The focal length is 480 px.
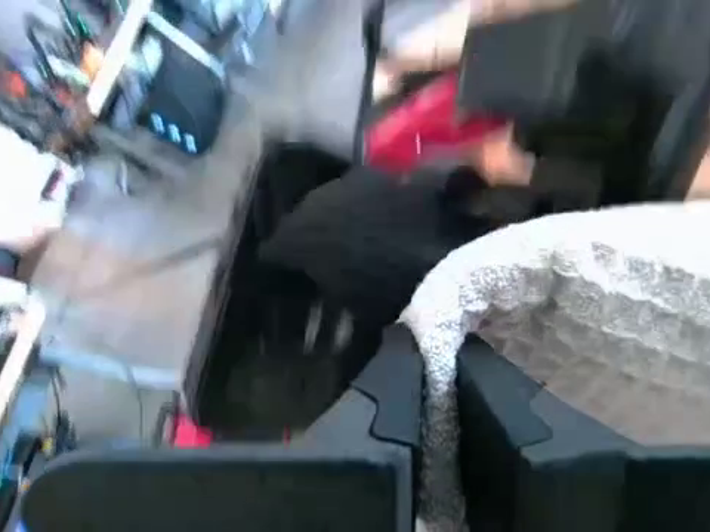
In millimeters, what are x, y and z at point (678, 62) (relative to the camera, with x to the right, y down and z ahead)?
(99, -62, 139)

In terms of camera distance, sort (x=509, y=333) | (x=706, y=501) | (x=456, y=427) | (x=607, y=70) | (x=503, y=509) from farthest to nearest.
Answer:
(x=607, y=70) > (x=509, y=333) > (x=456, y=427) > (x=503, y=509) > (x=706, y=501)

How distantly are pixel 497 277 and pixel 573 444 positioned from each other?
0.041 m

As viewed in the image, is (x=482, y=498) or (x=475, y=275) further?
(x=475, y=275)

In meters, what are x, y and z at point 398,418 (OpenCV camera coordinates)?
(0.006, 0.021, 0.064)

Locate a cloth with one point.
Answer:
(654, 311)

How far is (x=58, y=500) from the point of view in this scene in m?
0.036

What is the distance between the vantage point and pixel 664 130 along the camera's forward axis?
0.146 meters

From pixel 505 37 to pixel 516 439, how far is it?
143 millimetres

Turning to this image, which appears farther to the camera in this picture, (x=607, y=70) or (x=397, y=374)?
(x=607, y=70)

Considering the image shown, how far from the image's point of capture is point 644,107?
147mm

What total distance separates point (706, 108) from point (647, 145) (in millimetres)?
19

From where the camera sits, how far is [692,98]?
0.140 m

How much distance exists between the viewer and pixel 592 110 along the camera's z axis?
15.0cm

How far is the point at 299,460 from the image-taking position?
1.33 inches

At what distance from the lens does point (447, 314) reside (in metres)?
0.090

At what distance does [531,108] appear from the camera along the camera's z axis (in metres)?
0.155

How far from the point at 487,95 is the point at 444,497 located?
0.136 m
